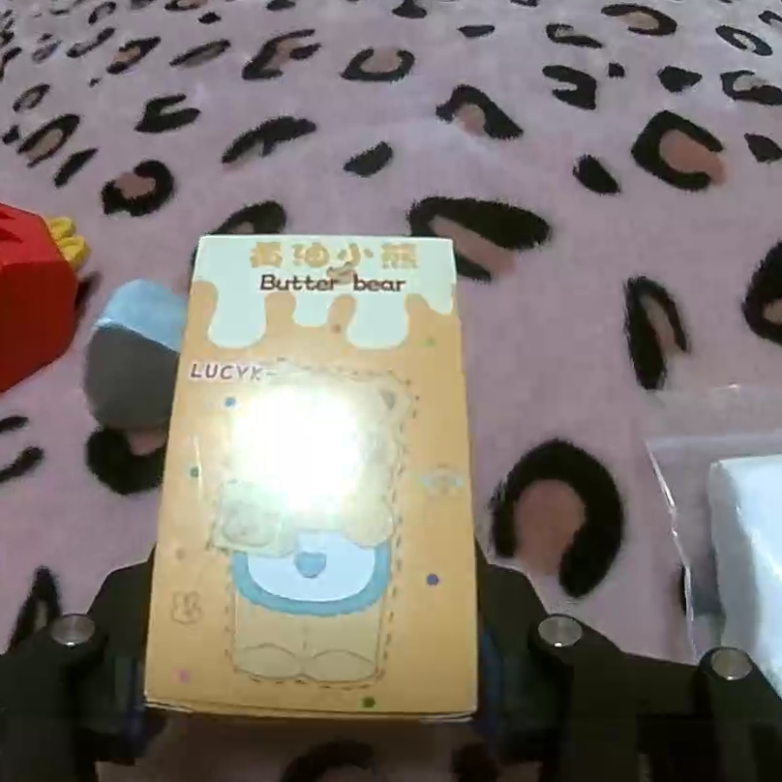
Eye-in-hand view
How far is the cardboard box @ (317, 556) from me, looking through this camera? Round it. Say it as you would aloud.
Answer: Three inches.
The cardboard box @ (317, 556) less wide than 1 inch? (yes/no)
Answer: No.
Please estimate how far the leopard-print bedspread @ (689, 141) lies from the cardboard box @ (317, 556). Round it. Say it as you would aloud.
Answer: Seven inches.
